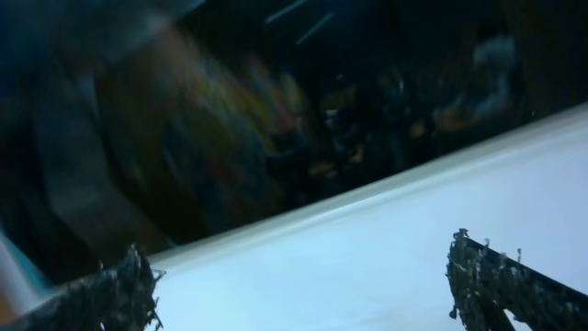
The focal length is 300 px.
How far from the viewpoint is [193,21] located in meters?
0.58

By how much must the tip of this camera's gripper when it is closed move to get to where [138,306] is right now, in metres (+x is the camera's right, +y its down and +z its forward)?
(-0.046, 0.008, -0.006)

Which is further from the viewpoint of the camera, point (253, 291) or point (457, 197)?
point (253, 291)

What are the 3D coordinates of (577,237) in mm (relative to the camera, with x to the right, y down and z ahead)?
(432, 111, 447)

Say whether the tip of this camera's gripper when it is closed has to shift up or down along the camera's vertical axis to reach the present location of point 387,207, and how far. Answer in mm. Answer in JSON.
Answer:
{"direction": "down", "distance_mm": 38}

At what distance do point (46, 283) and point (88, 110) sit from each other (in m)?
0.53

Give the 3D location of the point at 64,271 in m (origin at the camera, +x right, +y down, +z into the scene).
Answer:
(-0.610, 0.289, 0.795)

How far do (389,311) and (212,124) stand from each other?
1.632 feet

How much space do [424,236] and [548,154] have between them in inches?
8.48

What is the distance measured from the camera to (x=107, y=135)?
68.1 centimetres

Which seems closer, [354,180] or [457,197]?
[457,197]

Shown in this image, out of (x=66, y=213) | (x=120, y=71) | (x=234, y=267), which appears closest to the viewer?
(x=234, y=267)

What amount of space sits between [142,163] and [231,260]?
305mm

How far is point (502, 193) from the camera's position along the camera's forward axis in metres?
0.46

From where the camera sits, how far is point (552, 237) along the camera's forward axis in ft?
1.49

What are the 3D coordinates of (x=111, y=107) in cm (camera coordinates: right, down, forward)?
(-40.2, -12.8, 66.3)

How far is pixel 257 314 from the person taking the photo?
0.61 meters

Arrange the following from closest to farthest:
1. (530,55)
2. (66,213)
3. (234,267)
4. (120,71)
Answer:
(530,55) < (234,267) < (120,71) < (66,213)

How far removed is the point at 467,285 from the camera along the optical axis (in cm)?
7.7

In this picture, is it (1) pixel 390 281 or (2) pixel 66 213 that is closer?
(1) pixel 390 281

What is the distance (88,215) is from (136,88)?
349 millimetres

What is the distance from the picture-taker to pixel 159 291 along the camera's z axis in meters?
0.66

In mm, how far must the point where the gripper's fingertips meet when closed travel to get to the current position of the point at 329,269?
492

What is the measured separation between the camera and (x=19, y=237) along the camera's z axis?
2.672ft

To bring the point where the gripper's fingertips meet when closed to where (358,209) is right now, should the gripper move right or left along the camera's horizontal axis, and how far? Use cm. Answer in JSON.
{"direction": "right", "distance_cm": 11.8}

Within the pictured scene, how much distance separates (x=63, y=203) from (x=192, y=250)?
15.51 inches

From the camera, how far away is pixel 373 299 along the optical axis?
54.5cm
